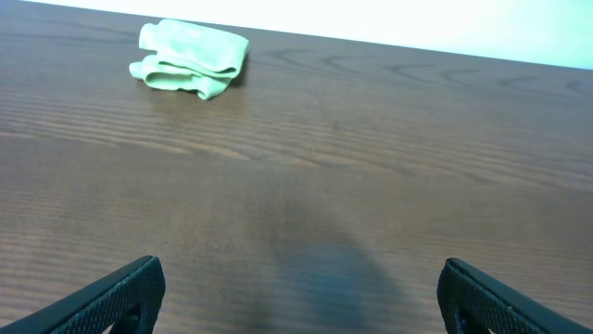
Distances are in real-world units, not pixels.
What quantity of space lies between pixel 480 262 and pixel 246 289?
0.203 metres

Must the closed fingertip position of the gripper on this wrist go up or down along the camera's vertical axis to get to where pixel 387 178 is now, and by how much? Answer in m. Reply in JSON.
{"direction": "up", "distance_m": 0.022}

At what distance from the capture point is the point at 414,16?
551 mm

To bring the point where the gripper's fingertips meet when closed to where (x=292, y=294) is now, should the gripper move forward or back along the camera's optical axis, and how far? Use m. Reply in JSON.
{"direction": "forward", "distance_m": 0.131}

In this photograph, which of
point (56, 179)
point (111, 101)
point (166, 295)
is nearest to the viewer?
point (166, 295)

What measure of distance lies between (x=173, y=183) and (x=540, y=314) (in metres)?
0.283

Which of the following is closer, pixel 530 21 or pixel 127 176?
pixel 127 176

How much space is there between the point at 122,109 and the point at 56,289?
0.214 metres

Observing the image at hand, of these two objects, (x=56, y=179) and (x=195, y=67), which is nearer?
(x=56, y=179)

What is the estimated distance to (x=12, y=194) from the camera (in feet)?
0.850

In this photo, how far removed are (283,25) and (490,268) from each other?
0.511 meters

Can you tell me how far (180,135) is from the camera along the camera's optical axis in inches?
13.13

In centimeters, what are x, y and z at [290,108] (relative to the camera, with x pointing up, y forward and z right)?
(7.8, 39.4, -1.1)

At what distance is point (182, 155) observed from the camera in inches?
12.34

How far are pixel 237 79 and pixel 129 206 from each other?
0.239 m

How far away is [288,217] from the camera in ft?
0.898

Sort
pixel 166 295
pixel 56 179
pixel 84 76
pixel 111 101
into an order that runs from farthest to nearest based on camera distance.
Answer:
pixel 84 76 > pixel 111 101 > pixel 56 179 > pixel 166 295

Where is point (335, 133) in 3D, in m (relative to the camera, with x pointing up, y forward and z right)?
(0.042, 0.368, 0.045)

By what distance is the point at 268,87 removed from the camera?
0.423 meters

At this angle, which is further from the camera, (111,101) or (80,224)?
(111,101)

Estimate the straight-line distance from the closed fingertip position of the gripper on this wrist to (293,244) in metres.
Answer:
0.163

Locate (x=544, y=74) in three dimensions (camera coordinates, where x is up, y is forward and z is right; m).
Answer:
(0.174, 0.557, 0.459)

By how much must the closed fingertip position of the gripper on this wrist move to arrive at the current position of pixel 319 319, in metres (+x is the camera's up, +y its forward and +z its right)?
(-0.075, 0.120, 0.015)

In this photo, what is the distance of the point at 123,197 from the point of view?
27.0 cm

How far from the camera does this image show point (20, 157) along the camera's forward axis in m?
0.287

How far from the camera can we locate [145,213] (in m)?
0.260

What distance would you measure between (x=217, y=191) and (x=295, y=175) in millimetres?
79
